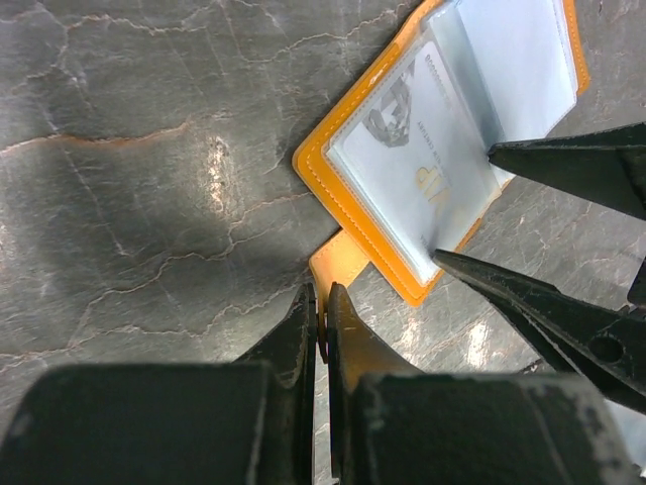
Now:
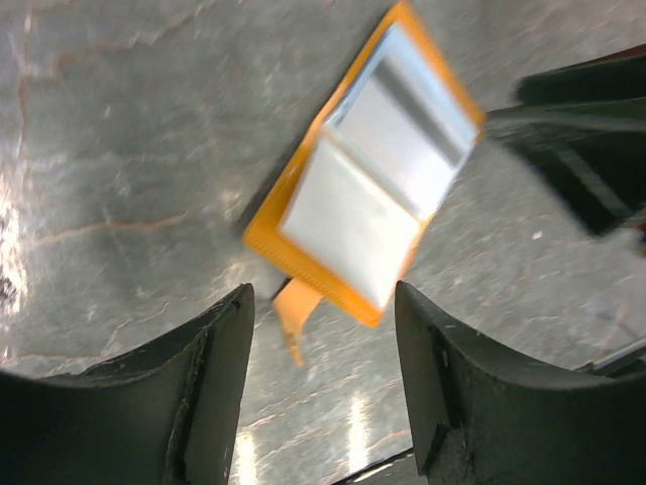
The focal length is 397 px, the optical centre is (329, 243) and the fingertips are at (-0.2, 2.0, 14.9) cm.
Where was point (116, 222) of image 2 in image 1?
[71, 137]
